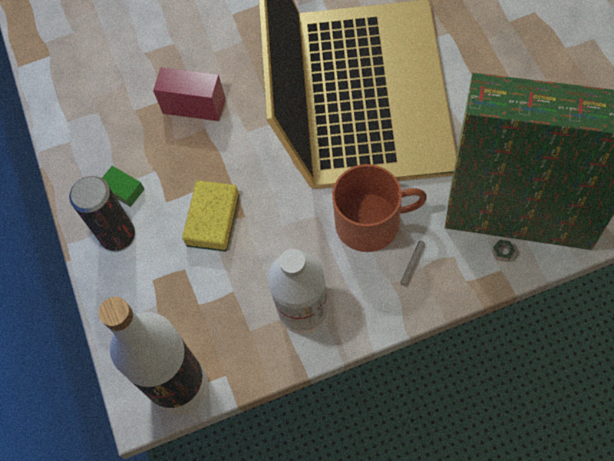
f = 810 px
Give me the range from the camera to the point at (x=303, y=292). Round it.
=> 97 cm
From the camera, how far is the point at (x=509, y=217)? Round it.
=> 107 cm
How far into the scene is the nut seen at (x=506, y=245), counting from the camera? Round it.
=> 111 cm
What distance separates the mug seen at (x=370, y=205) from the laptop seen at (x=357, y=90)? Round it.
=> 19 cm
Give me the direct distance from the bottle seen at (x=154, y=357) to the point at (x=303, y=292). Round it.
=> 20 cm
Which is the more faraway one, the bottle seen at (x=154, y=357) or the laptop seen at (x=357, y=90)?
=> The laptop
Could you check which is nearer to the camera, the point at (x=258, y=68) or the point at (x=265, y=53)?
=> The point at (x=265, y=53)
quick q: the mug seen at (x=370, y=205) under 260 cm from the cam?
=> Yes
